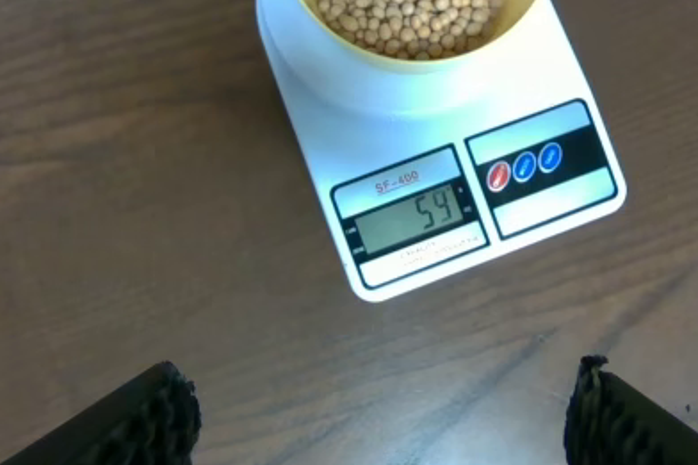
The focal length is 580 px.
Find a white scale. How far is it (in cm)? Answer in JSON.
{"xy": [460, 155], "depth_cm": 29.5}
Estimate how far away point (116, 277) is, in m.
0.30
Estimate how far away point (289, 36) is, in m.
0.28
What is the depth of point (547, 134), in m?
0.30
